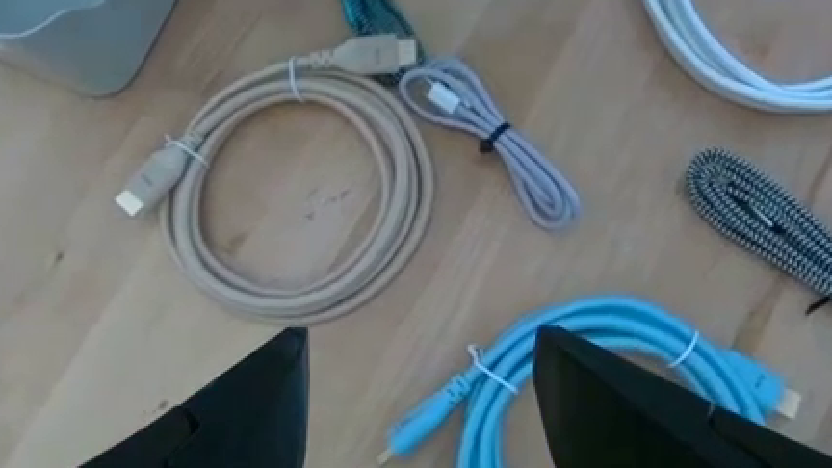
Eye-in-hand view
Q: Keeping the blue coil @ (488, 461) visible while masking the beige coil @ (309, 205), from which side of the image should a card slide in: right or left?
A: left
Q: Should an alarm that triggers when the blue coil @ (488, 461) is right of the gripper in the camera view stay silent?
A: no
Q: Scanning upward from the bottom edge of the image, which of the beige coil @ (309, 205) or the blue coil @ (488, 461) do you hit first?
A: the blue coil
